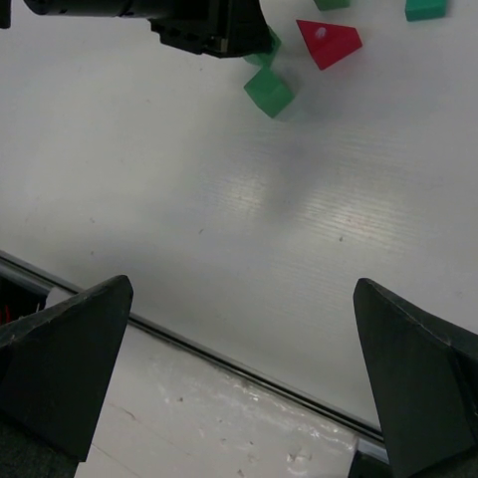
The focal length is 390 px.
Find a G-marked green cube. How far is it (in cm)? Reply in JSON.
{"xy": [265, 89], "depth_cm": 35.2}
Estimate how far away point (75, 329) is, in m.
0.11
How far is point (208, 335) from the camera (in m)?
0.39
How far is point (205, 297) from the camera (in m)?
0.39
